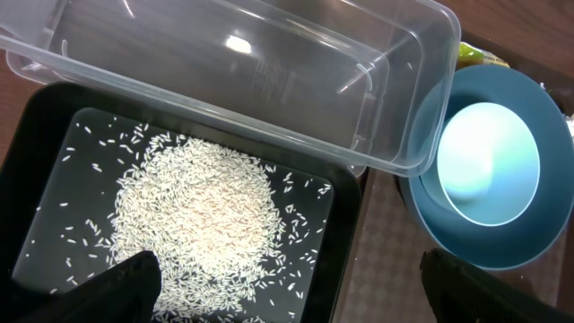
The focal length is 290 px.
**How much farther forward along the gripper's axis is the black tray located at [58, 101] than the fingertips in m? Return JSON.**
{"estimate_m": 0.160}

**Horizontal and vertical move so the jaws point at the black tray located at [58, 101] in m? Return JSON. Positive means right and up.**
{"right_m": -0.187, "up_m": 0.013}

